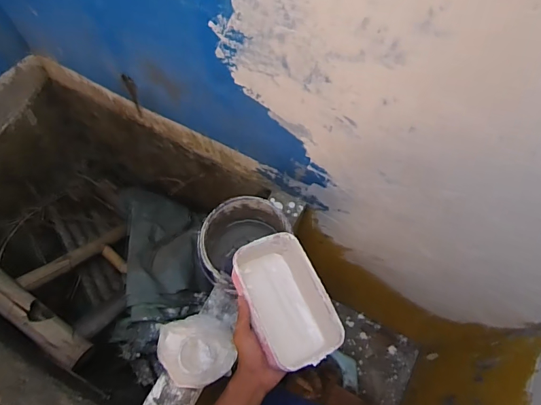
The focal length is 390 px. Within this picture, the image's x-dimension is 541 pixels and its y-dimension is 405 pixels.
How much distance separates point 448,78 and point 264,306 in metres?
0.42

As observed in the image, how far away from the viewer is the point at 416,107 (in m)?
0.55

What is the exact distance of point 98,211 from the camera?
1587mm

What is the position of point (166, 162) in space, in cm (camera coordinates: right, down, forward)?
(-32.9, -12.8, 122.0)

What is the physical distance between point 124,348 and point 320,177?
0.80 metres

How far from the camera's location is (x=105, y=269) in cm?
136.4

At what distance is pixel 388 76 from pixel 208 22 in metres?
0.30

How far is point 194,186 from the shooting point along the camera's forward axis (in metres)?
1.36

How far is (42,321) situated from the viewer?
972 millimetres

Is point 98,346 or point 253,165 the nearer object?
point 253,165

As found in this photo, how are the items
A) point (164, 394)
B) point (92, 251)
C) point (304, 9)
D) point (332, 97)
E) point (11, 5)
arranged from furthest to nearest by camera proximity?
point (92, 251) > point (11, 5) > point (164, 394) > point (332, 97) > point (304, 9)

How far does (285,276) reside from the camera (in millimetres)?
637

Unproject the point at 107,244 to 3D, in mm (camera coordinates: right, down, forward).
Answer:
(-577, 151, 1372)

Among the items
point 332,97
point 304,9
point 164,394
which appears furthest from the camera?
point 164,394

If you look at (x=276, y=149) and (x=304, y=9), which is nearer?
(x=304, y=9)

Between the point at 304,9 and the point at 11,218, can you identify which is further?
the point at 11,218

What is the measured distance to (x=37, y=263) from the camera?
1142 millimetres

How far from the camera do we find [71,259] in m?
1.17

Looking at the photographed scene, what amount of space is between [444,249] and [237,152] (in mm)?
528

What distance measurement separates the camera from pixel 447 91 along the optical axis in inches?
19.92

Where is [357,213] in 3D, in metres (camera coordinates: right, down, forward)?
(0.198, 0.026, 0.884)

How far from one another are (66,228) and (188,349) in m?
0.86

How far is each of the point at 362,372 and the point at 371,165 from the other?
3.599 feet
